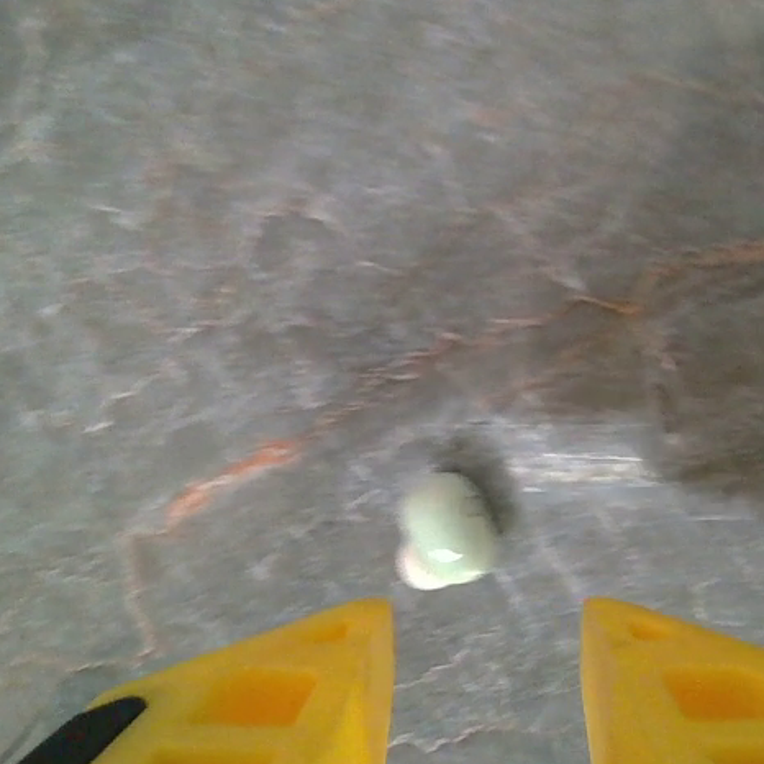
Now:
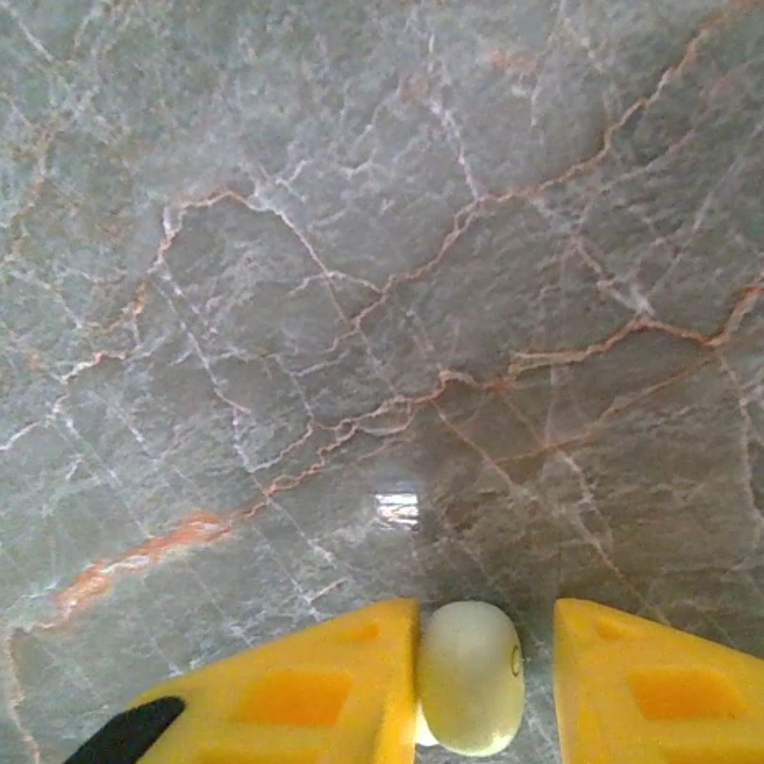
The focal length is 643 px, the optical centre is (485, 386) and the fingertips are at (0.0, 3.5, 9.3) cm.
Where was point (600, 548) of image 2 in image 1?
[558, 462]
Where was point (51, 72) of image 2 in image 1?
[174, 123]
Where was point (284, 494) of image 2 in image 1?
[332, 426]
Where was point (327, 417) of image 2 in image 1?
[362, 368]
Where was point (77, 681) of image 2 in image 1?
[180, 576]
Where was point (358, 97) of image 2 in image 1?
[383, 141]
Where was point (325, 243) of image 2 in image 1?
[360, 241]
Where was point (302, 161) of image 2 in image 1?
[345, 185]
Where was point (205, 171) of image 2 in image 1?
[278, 191]
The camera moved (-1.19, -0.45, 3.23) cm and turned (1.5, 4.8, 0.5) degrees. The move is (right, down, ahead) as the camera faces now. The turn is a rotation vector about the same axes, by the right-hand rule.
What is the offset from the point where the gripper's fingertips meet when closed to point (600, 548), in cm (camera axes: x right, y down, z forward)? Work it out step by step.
Match in image 1: (558, 462)
Lens distortion: small
With the camera's turn undone = (558, 462) rotated by (-1.5, -4.8, -0.5) degrees = (505, 478)
Shift in x = 505 − 600 = -95 px
Pixels from centre = 505 − 485 = 20 px
Depth = (focal length × move right − pixels from centre × move ahead) ÷ shift = (643 × (-1.19) − 20 × 3.23) ÷ (-95) = (-765.17 − 64.6) ÷ (-95) = -829.77 ÷ (-95) = 8.7 cm
Right of the camera = (x − centre x) × depth ÷ focal length = (600 − 485) × 8.7 ÷ 643 = 1.6 cm
Down from the camera = (y − centre y) × depth ÷ focal length = (548 − 386) × 8.7 ÷ 643 = 2.2 cm
Offset = (right, down, depth) − fingertips = (1.6, 2.2, 8.7) − (0.0, 3.5, 9.3) = (1.6, -1.3, -0.6) cm
Between the fingers? maybe
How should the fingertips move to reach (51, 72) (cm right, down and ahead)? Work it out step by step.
Match in image 1: (174, 123)
Lens distortion: small
With the camera's turn undone = (174, 123) rotated by (-1.5, -4.8, -0.5) degrees = (106, 134)
Shift in y = 134 − 72 = 62 px
Pixels from centre = 134 − 386 = -252 px
Depth = (focal length × move down − pixels from centre × move ahead) ÷ shift = (643 × (-0.45) − (-252) × 3.23) ÷ 62 = (-289.35 − (-813.96)) ÷ 62 = 524.61 ÷ 62 = 8.5 cm
Right of the camera = (x − centre x) × depth ÷ focal length = (51 − 485) × 8.5 ÷ 643 = -5.7 cm
Down from the camera = (y − centre y) × depth ÷ focal length = (72 − 386) × 8.5 ÷ 643 = -4.2 cm
Offset = (right, down, depth) − fingertips = (-5.7, -4.2, 8.5) − (0.0, 3.5, 9.3) = (-5.7, -7.7, -0.8) cm
Between the fingers? no
